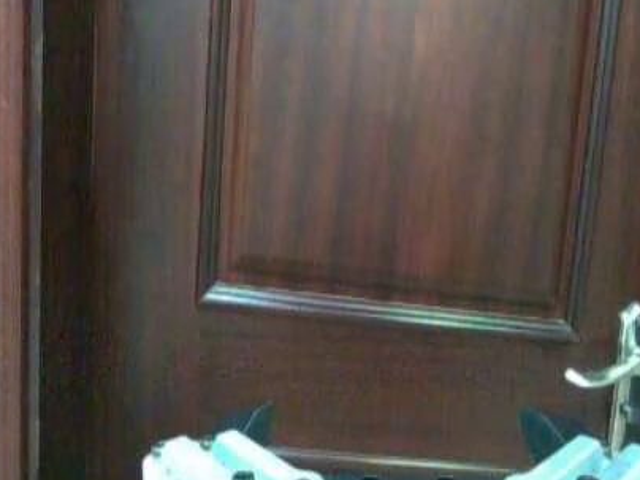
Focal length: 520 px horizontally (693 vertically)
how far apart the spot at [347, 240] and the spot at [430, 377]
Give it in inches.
Estimated: 5.5 in.
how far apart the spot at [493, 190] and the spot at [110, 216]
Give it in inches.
Estimated: 15.2 in.
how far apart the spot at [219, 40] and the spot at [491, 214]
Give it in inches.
Estimated: 11.9 in.
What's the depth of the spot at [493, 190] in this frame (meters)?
Maybe 0.517 m.
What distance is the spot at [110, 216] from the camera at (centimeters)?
Roughly 53.6 cm.
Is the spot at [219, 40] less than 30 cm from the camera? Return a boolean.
false
